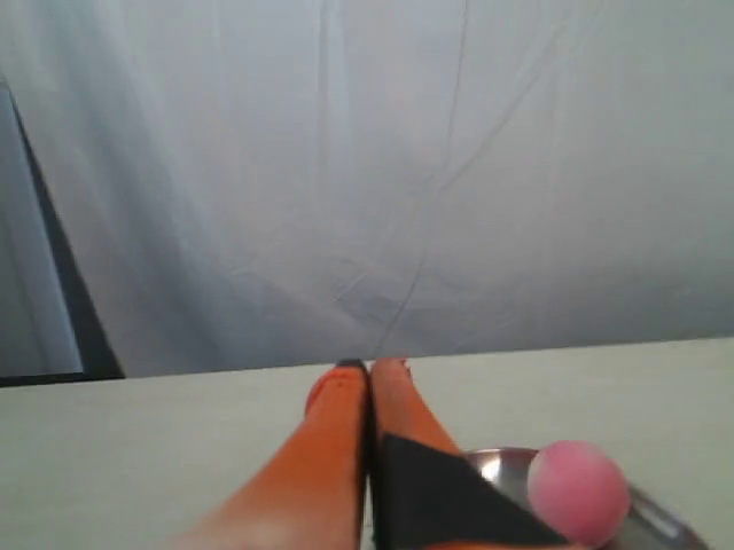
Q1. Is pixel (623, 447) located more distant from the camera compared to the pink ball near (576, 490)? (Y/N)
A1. Y

